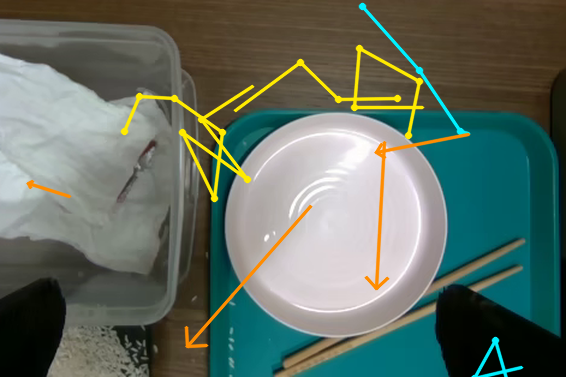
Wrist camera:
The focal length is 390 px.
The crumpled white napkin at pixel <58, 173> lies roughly 244 mm from the fingertips.
